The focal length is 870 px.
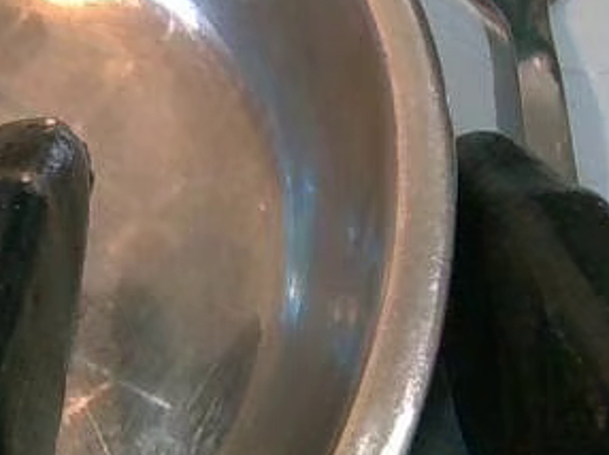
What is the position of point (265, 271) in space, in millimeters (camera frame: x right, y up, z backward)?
(-5, -6, -117)

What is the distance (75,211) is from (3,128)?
0.01 m

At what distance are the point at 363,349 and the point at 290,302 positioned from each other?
0.113ft

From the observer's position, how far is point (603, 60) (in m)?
0.13

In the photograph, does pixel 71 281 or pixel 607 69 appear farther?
pixel 607 69

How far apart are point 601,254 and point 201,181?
2.55 inches

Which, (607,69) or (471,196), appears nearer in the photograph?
(471,196)

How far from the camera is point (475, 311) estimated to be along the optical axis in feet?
0.29

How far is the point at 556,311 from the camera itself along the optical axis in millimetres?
73

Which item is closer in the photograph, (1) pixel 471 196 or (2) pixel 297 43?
(1) pixel 471 196

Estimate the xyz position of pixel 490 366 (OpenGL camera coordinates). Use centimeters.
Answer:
(1.7, -1.2, -8.4)

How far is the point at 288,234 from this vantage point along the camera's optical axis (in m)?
0.12

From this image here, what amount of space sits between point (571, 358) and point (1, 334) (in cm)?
4.3

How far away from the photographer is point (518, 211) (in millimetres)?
83

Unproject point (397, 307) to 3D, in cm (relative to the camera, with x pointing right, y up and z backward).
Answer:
(0.8, -0.7, -7.7)

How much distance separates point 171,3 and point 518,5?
0.180 ft

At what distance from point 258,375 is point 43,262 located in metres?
0.04

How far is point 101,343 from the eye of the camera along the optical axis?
0.12 m

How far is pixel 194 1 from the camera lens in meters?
0.14

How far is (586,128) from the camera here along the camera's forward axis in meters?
0.12

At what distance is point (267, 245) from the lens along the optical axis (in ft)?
0.39
